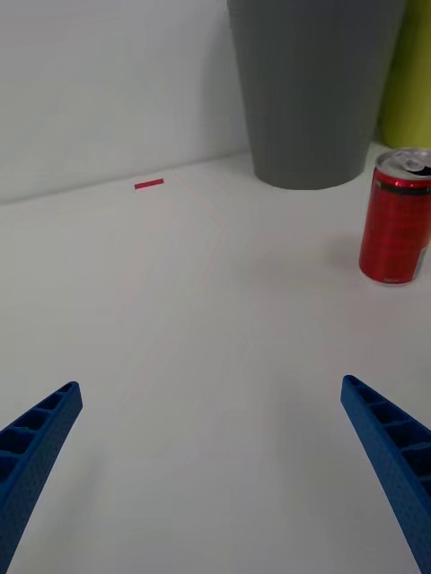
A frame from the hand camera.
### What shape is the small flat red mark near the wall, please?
A thin rectangular strip

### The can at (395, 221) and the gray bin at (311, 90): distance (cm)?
19.7

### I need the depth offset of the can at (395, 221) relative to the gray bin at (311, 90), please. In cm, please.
-10.8

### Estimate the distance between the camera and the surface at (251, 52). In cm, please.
37.9

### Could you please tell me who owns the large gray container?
I'm sorry, but the photo doesn't show who owns it.

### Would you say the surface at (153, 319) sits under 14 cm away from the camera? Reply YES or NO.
NO

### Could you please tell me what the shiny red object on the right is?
It is a red drink can with a silver top.

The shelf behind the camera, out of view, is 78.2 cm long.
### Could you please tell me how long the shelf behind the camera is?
The shelf behind the camera is 78.2 cm long.

